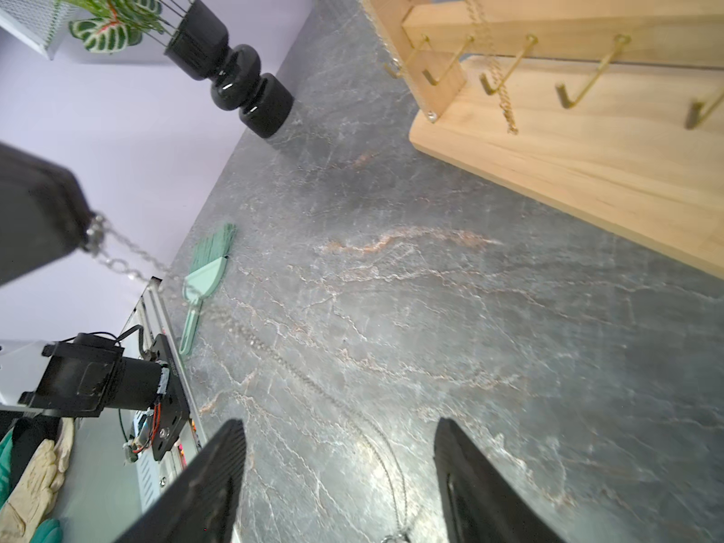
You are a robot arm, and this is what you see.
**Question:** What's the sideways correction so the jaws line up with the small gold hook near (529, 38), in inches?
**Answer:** right by 3.6

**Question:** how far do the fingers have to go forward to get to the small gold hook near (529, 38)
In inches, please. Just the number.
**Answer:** 4.4

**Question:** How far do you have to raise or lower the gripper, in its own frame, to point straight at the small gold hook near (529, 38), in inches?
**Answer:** up by 4.4

